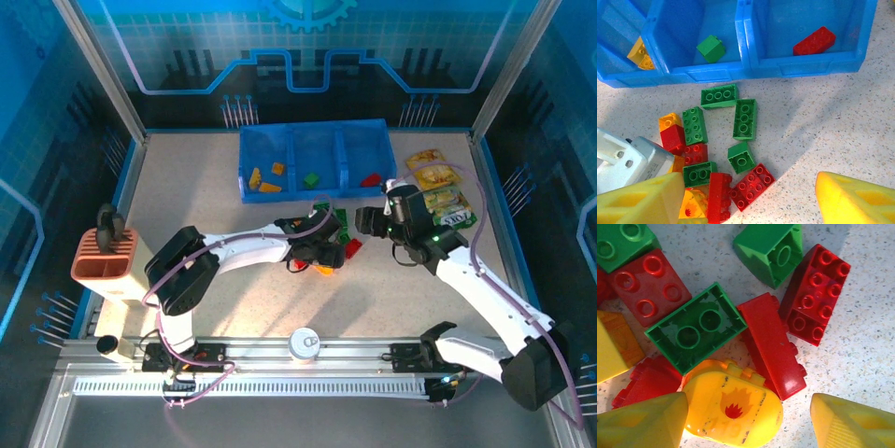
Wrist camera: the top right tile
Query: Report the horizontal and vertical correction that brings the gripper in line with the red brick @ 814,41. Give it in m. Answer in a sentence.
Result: The end effector points straight at the red brick @ 814,41 after shifting 0.109 metres right and 0.047 metres up.
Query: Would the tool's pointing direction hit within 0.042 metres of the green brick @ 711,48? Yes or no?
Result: No
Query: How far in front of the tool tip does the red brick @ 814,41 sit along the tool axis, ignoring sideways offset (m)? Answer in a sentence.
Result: Projected onto the approach axis, the distance from the fingertips to the red brick @ 814,41 comes to 0.251 metres.
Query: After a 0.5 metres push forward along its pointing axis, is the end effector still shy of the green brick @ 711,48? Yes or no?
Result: No
